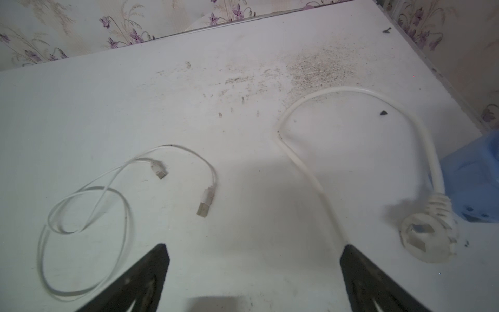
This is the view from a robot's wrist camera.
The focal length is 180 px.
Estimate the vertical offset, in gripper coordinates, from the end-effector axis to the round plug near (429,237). Move 0.027 m down.
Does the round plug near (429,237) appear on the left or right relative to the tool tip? Right.
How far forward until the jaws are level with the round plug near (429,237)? The round plug near (429,237) is 0.034 m ahead.
